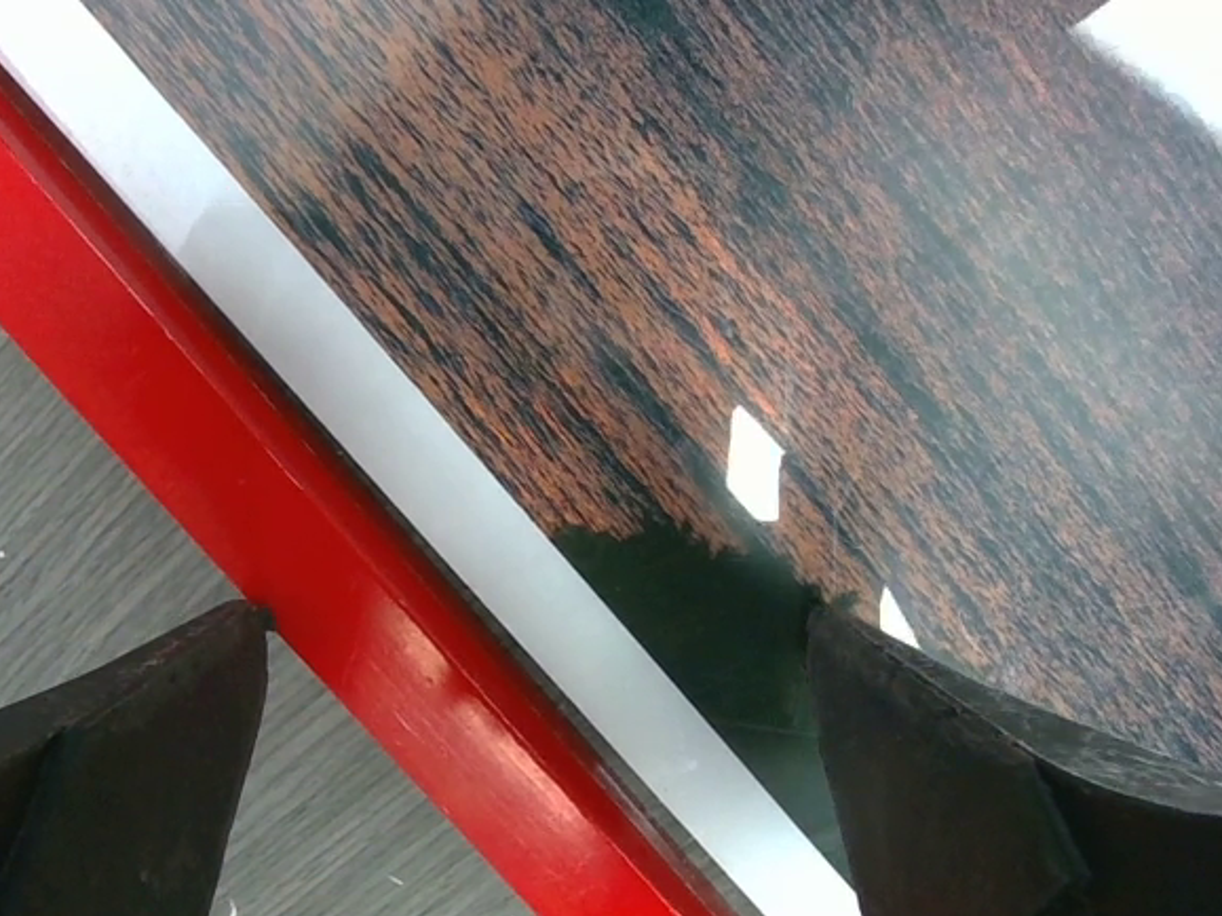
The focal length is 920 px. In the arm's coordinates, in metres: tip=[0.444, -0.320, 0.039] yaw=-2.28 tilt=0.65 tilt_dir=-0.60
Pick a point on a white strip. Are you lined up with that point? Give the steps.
White strip: pixel (74, 72)
Spot straight below the gripper: (540, 604)
Offset right in the picture: about -0.072 m
Offset up in the picture: about 0.086 m
Picture right, in the arm's axes = (cos(yaw), sin(yaw)) = (cos(-2.28), sin(-2.28)) = (-0.651, -0.759)
Picture up, in the arm's axes = (-sin(yaw), cos(yaw)) = (0.759, -0.651)
Move = offset right * picture right + offset up * picture up = -0.072 * (-0.651, -0.759) + 0.086 * (0.759, -0.651) = (0.112, -0.001) m
Goal = tip + move = (0.444, -0.320) + (0.112, -0.001) = (0.556, -0.321) m
Length of the move = sqrt(0.112^2 + (-0.001)^2) = 0.112 m
Lined up (within 0.02 m)? 0.112 >= 0.02, so no
